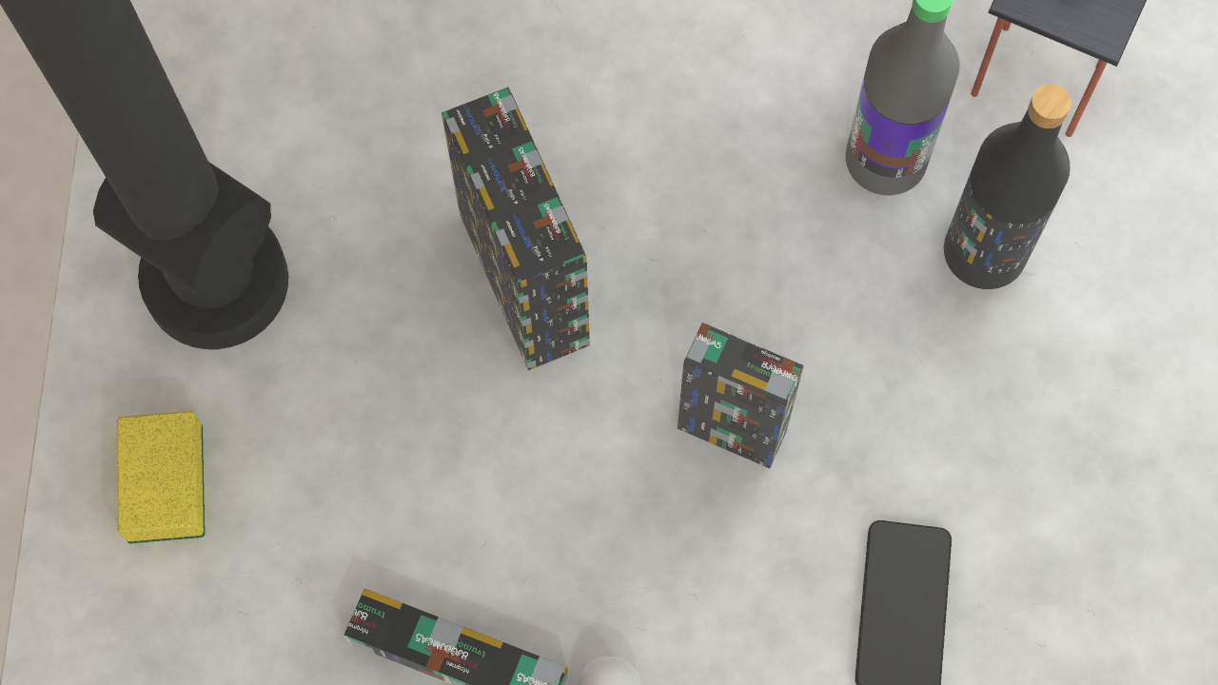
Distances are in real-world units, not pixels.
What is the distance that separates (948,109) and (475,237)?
46.0cm

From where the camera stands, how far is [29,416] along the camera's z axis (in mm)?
2812

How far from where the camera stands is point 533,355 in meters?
1.80

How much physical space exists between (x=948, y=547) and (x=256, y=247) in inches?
25.27

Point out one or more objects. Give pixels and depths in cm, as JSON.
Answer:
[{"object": "bottle", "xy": [903, 101], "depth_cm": 170.8}]

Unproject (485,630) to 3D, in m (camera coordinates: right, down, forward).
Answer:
(-0.105, 0.244, 1.749)

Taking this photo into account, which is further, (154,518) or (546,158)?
(546,158)

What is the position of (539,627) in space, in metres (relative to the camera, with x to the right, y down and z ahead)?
(-0.059, 0.242, 1.750)

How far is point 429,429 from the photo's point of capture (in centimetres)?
181.0

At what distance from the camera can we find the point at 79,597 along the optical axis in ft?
5.77

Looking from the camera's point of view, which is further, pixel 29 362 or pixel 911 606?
pixel 29 362

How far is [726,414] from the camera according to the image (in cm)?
171.3

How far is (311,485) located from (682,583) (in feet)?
1.09

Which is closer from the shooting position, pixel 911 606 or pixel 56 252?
pixel 911 606

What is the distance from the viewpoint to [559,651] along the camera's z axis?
1743 millimetres

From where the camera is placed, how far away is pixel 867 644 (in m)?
1.74

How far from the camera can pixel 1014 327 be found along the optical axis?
184.0 cm

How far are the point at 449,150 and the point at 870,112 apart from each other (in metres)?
0.36
